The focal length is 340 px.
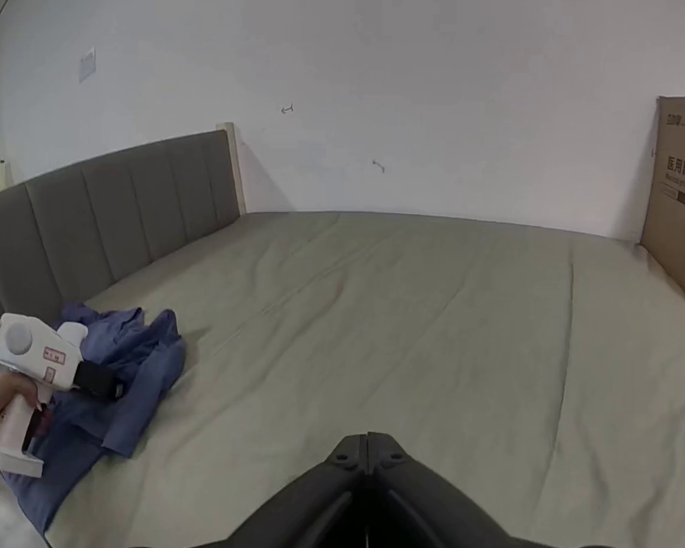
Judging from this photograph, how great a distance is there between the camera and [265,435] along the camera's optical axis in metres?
0.344

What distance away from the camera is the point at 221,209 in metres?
1.222

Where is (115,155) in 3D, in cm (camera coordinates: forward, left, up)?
(78.0, 64.6, 34.5)

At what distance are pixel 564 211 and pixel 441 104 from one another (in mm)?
522

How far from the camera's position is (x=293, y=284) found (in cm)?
68.7

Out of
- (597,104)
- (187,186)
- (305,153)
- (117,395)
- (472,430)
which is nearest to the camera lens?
(472,430)

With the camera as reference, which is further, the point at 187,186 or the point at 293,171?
the point at 293,171

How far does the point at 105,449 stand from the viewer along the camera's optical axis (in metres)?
0.317

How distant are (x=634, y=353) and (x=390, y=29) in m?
1.079

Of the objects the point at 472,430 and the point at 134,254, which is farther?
the point at 134,254

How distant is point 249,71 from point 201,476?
51.09 inches

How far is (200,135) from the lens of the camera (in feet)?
3.552

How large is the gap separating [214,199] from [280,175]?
268mm

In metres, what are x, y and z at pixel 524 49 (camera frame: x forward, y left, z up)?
(0.762, -0.526, 0.686)

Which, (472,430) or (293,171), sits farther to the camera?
(293,171)

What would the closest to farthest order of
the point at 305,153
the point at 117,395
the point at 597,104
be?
the point at 117,395
the point at 597,104
the point at 305,153

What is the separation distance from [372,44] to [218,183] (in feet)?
2.405

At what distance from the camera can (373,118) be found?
1.038 metres

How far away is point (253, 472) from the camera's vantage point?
29.9 cm

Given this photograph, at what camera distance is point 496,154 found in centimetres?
93.7

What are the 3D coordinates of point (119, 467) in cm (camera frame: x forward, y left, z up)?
(29.8, 27.3, -22.3)

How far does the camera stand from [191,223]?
1078 mm

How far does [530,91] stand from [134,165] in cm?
119.0
